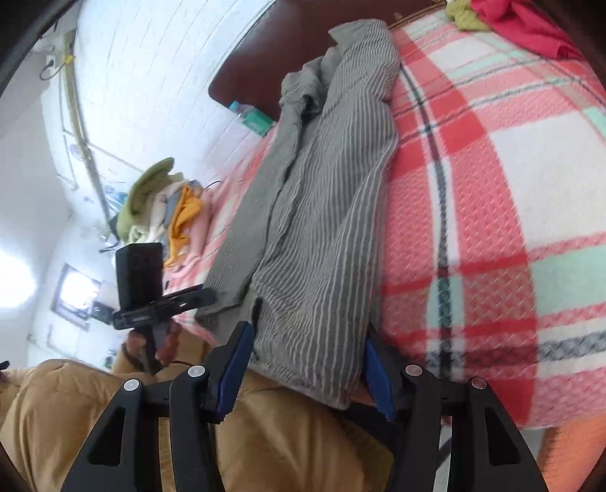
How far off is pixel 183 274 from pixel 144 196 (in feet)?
0.858

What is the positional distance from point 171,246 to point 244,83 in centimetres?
50.3

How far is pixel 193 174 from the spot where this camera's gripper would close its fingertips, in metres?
1.061

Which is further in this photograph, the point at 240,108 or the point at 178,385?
the point at 240,108

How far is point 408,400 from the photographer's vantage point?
0.210 ft

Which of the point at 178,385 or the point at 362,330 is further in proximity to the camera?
the point at 362,330

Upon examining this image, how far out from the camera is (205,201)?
622 mm

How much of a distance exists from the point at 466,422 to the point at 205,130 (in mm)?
951

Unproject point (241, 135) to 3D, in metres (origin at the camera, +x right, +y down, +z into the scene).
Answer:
(-0.225, -0.447, 0.722)

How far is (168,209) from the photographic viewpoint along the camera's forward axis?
53.8 centimetres

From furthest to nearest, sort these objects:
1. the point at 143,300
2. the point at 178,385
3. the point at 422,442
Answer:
the point at 143,300, the point at 178,385, the point at 422,442

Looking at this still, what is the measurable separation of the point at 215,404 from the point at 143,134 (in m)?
1.119

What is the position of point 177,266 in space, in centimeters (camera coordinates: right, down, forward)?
(-38.2, 1.4, 63.1)

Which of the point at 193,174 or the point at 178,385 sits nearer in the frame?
the point at 178,385

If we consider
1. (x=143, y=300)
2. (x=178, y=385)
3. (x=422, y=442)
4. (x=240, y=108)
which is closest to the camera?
(x=422, y=442)

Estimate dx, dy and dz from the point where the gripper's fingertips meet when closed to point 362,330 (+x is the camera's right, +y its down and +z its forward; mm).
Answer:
(28, -1, -16)

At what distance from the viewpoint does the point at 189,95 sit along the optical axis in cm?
56.6

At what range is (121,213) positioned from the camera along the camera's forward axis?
1.621 feet

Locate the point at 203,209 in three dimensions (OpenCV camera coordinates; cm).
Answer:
(-28.3, -14.7, 60.6)

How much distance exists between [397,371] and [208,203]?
672 millimetres

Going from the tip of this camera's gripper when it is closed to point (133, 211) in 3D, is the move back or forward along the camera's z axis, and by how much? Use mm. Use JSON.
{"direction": "forward", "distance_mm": 362}

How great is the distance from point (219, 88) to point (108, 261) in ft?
7.240

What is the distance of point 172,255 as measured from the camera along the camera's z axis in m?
0.558

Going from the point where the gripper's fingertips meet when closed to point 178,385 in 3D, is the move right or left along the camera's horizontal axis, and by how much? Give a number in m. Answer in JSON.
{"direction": "left", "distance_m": 0.045}

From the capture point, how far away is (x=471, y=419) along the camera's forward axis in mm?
47

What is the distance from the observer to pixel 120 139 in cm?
74.5

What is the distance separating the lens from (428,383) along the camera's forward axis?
0.219 feet
